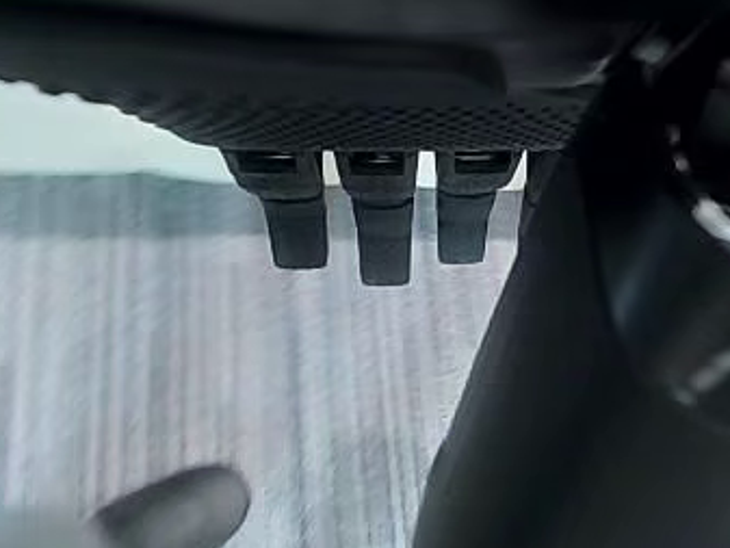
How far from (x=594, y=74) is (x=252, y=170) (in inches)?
2.83

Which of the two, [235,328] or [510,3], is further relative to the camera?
[235,328]

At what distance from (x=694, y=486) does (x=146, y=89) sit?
2.73 inches

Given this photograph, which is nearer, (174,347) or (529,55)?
(529,55)

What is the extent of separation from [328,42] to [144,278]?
58.5 centimetres

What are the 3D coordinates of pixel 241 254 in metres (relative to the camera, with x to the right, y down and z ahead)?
(-0.113, -0.020, 0.634)

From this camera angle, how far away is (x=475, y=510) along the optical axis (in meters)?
0.080

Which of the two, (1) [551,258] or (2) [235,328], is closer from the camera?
(1) [551,258]

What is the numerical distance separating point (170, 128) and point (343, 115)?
0.025 meters

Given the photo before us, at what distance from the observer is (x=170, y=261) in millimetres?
620

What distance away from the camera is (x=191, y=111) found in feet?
0.268

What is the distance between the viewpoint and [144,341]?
60.3 cm

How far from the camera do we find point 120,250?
0.615 meters

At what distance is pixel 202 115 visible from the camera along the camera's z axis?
0.083 m

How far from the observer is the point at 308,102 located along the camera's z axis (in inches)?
2.93

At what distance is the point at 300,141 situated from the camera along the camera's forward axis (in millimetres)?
92

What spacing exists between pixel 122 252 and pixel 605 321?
601mm

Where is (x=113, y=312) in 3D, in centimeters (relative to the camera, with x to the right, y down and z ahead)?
(-21.3, 3.1, 60.5)

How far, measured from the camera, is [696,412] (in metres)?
0.059

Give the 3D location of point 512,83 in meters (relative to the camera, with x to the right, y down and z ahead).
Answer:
(0.017, -0.022, 0.072)

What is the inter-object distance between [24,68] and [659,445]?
2.85 inches
